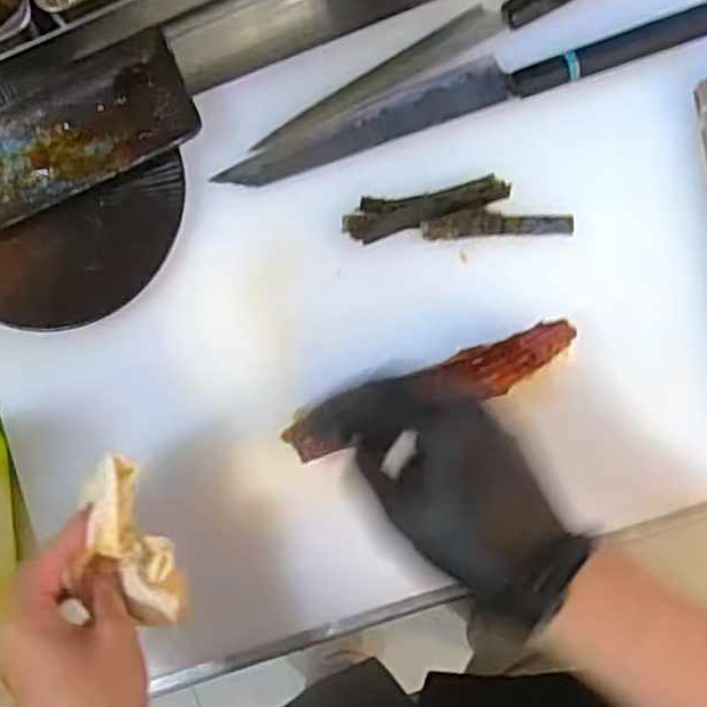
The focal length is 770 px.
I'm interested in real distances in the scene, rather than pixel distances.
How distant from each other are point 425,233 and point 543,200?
0.08 m

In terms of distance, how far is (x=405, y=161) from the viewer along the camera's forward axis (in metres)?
0.57

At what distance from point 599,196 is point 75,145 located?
0.37 meters

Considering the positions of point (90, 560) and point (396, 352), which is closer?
point (90, 560)

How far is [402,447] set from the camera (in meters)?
0.38

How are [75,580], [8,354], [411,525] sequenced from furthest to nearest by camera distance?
[8,354] → [75,580] → [411,525]

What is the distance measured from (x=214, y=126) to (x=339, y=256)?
0.445 ft

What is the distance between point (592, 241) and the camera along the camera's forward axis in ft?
1.84

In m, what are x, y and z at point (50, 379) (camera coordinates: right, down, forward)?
(-0.220, 0.019, 0.532)

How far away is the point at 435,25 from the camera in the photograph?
58.2 cm

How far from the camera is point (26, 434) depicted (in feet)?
1.75

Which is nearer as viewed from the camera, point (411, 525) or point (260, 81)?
point (411, 525)

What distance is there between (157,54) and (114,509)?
12.69 inches

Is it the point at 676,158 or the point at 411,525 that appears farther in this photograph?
the point at 676,158

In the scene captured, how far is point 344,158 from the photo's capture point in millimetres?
570

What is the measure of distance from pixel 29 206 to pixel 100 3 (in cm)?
16.6

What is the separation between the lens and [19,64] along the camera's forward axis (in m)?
0.57

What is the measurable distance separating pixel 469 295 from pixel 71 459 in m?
0.31

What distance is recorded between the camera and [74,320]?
1.767ft

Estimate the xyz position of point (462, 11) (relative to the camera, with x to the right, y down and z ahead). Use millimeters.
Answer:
(77, -248, 580)

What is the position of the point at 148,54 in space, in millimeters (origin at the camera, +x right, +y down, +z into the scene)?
(-147, -214, 538)

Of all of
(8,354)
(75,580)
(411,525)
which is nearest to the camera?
(411,525)

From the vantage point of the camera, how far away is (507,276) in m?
0.56
